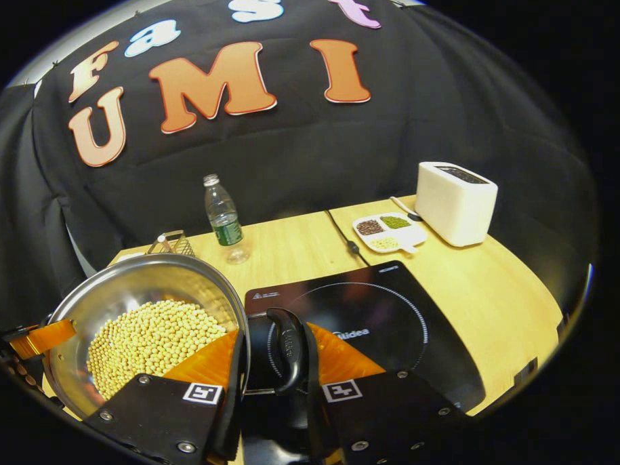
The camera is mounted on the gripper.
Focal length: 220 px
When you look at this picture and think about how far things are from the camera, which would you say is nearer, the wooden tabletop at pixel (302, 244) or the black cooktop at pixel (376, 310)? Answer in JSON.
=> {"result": "black cooktop"}
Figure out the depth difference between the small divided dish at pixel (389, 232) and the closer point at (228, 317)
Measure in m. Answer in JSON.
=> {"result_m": 0.313}
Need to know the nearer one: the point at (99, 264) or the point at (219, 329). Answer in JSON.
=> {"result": "point at (219, 329)"}
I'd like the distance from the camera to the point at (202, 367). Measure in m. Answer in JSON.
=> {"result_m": 0.080}
